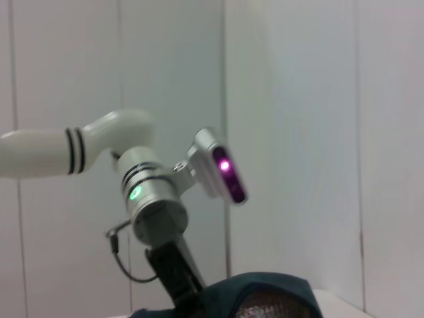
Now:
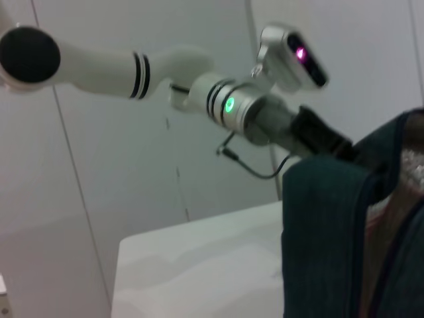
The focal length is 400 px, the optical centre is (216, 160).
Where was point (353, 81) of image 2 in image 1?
[306, 187]
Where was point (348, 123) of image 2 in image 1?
[298, 224]
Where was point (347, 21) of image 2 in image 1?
[306, 131]
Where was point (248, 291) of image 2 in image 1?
out of view
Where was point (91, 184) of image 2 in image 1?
[37, 238]
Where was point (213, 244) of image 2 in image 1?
out of view
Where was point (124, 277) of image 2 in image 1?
out of view
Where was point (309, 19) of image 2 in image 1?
[274, 118]
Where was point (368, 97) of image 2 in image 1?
[317, 206]
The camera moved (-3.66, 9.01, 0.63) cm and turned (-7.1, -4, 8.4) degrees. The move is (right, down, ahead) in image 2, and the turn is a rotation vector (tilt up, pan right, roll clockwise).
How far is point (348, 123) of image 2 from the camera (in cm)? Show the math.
Same point in image 1: (298, 224)
Lens distortion: small
Without the rotation = (298, 224) rotated by (7.1, 4, -8.4) degrees = (331, 160)
Shift in y = 160 − 123 = 37 px
Pixels from centre = 160 − 160 = 0 px
Depth = (focal length × move down − pixels from centre × move ahead) ÷ shift = (400 × 9.01 − 0 × 0.63) ÷ 37 = (3604 − 0) ÷ 37 = 3604 ÷ 37 = 97.4 cm
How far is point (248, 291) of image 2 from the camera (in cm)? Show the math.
Same point in image 1: out of view, so can't triangulate
Depth ≈ 53.8 cm
